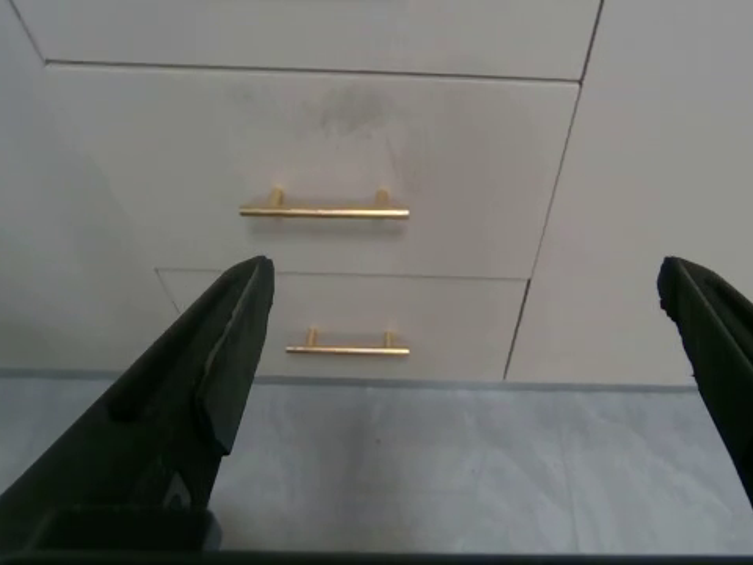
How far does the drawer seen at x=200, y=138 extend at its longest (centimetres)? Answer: 38.8 cm
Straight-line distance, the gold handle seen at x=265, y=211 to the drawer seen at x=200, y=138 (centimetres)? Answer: 7.6 cm
